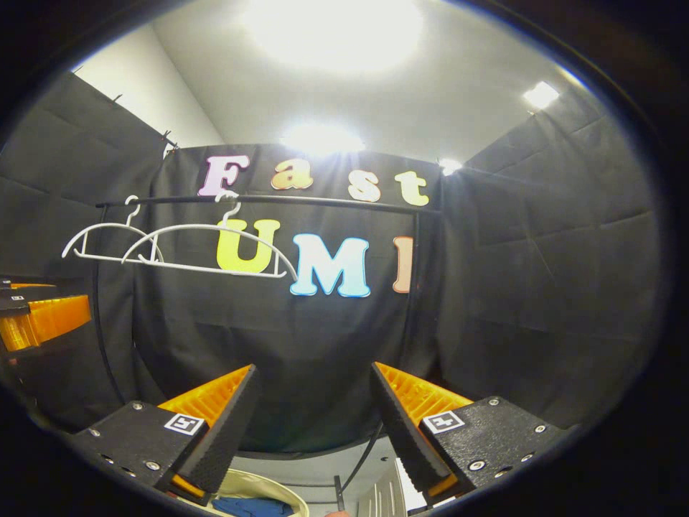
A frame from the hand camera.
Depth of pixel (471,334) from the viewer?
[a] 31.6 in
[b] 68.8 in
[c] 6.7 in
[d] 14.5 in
a
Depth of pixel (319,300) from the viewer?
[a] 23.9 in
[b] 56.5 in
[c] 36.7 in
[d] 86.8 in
c
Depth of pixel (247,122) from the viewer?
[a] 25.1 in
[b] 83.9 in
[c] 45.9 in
b
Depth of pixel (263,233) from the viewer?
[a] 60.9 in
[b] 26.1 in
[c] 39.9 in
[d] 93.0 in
c
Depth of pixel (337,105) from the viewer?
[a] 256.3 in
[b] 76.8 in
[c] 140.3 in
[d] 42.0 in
b
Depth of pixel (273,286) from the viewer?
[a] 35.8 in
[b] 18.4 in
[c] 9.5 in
a
